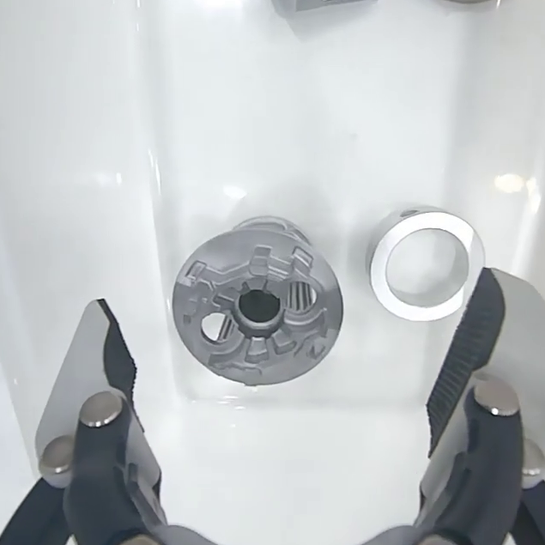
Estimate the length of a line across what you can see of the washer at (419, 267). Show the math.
Physical span ≈ 5.4 cm
Edges: (398, 316), (445, 211)
Apparent span = √((445 − 398)² + (316 − 211)²) = 115 px
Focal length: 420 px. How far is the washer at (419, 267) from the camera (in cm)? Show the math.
Distance = focal length × physical span / apparent span = 420 × 5.4 / 115 = 19.7 cm
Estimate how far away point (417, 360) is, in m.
0.215
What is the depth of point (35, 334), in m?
0.204
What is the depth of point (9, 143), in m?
0.173
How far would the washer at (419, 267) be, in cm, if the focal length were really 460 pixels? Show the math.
Distance = focal length × physical span / apparent span = 460 × 5.4 / 115 = 21.6 cm
